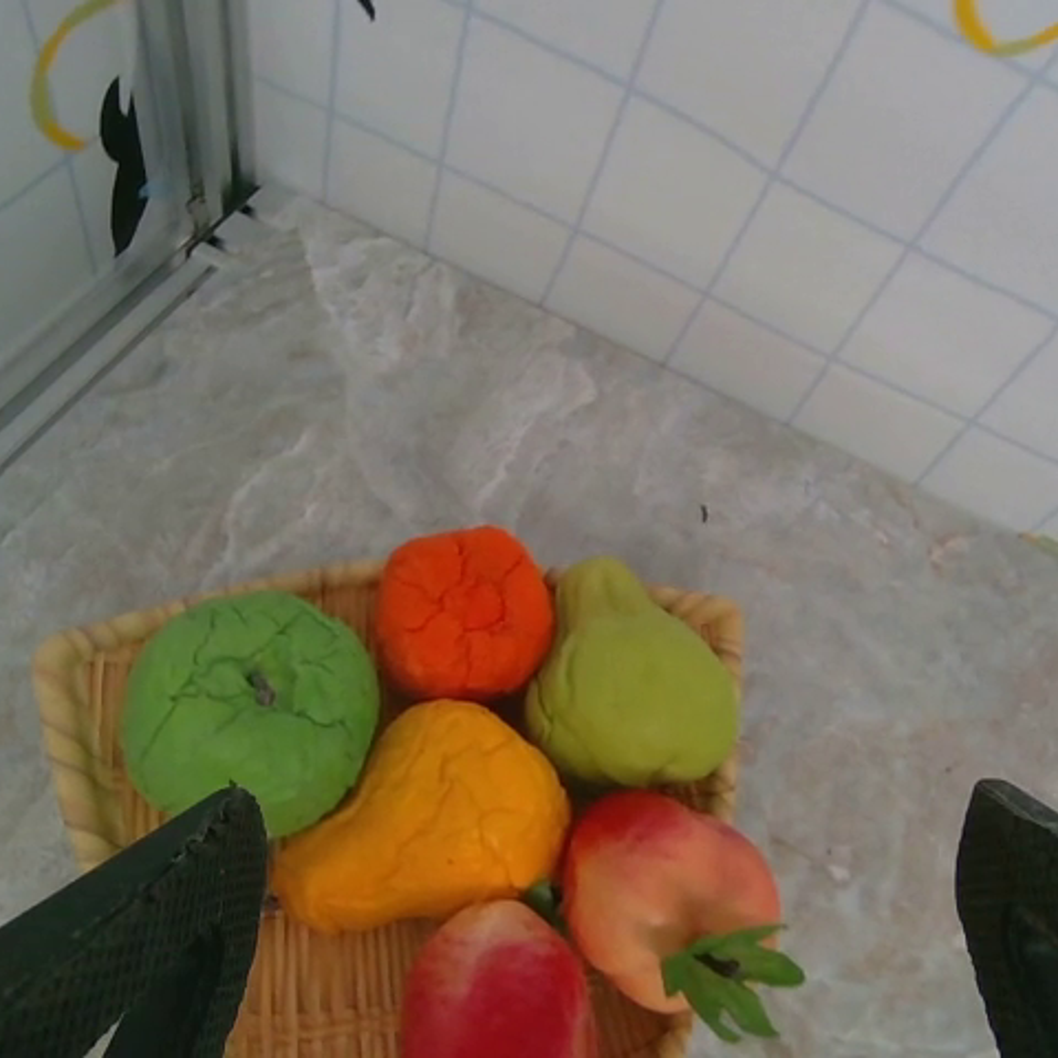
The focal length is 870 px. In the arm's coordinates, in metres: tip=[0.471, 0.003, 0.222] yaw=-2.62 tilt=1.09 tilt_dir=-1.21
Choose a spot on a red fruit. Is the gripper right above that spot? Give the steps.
Red fruit: at (497, 988)
Going straight down, the gripper lands at: (443, 981)
Error right in the image ≈ 0.013 m
Error up in the image ≈ -0.002 m
Image right, in the arm's axes = (cos(yaw), sin(yaw)) = (cos(-2.62), sin(-2.62)) = (-0.867, -0.498)
Image up, in the arm's axes = (-sin(yaw), cos(yaw)) = (0.498, -0.867)
Move = error right * image right + error up * image up = 0.013 * (-0.867, -0.498) + (-0.002) * (0.498, -0.867) = (-0.012, -0.005) m
New position = tip + move = (0.471, 0.003) + (-0.012, -0.005) = (0.459, -0.002) m
Distance to move = sqrt((-0.012)^2 + (-0.005)^2) = 0.013 m
Lined up (within 0.02 m)? 0.013 < 0.02, so yes
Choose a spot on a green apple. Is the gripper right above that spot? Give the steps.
Green apple: at (254, 706)
Going straight down, the gripper lands at: (443, 981)
Error right in the image ≈ -0.056 m
Error up in the image ≈ 0.063 m
Image right, in the arm's axes = (cos(yaw), sin(yaw)) = (cos(-2.62), sin(-2.62)) = (-0.867, -0.498)
Image up, in the arm's axes = (-sin(yaw), cos(yaw)) = (0.498, -0.867)
Move = error right * image right + error up * image up = -0.056 * (-0.867, -0.498) + 0.063 * (0.498, -0.867) = (0.080, -0.027) m
New position = tip + move = (0.471, 0.003) + (0.080, -0.027) = (0.551, -0.024) m
Distance to move = sqrt(0.080^2 + (-0.027)^2) = 0.084 m
Lined up (within 0.02 m)? 0.084 >= 0.02, so no
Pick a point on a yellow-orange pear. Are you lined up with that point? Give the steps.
Yellow-orange pear: at (422, 814)
Going straight down, the gripper lands at: (443, 981)
Error right in the image ≈ -0.008 m
Error up in the image ≈ 0.043 m
Image right, in the arm's axes = (cos(yaw), sin(yaw)) = (cos(-2.62), sin(-2.62)) = (-0.867, -0.498)
Image up, in the arm's axes = (-sin(yaw), cos(yaw)) = (0.498, -0.867)
Move = error right * image right + error up * image up = -0.008 * (-0.867, -0.498) + 0.043 * (0.498, -0.867) = (0.028, -0.033) m
New position = tip + move = (0.471, 0.003) + (0.028, -0.033) = (0.499, -0.030) m
Distance to move = sqrt(0.028^2 + (-0.033)^2) = 0.043 m
Lined up (within 0.02 m)? 0.043 >= 0.02, so no
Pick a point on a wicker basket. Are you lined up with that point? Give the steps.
Wicker basket: at (60, 686)
Going straight down, the gripper lands at: (443, 981)
Error right in the image ≈ -0.114 m
Error up in the image ≈ 0.076 m
Image right, in the arm's axes = (cos(yaw), sin(yaw)) = (cos(-2.62), sin(-2.62)) = (-0.867, -0.498)
Image up, in the arm's axes = (-sin(yaw), cos(yaw)) = (0.498, -0.867)
Move = error right * image right + error up * image up = -0.114 * (-0.867, -0.498) + 0.076 * (0.498, -0.867) = (0.137, -0.009) m
New position = tip + move = (0.471, 0.003) + (0.137, -0.009) = (0.608, -0.006) m
Distance to move = sqrt(0.137^2 + (-0.009)^2) = 0.137 m
Lined up (within 0.02 m)? 0.137 >= 0.02, so no
